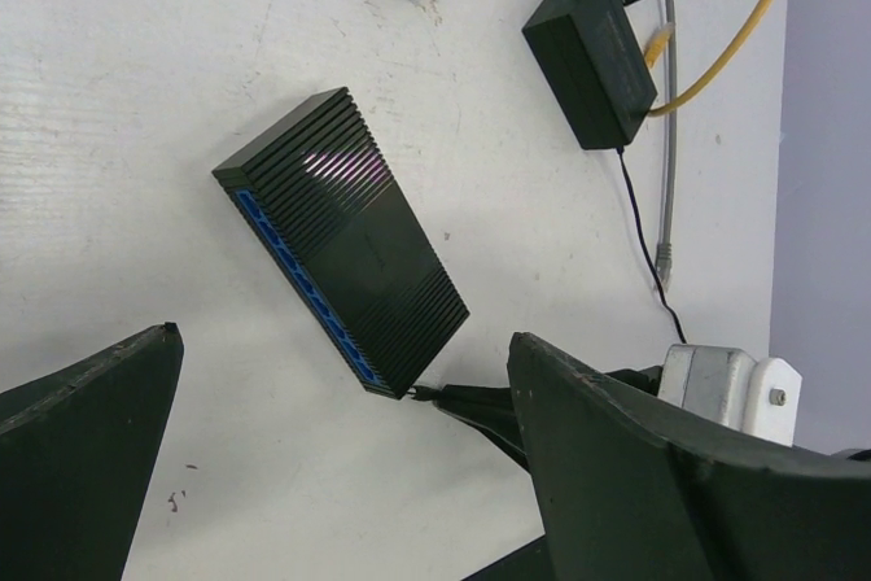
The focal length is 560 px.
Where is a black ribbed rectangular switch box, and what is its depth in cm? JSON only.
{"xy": [309, 184], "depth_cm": 24.2}
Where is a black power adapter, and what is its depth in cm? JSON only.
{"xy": [580, 35], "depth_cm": 34.1}
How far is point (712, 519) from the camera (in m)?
0.06
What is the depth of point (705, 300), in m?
0.56
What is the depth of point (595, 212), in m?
0.43
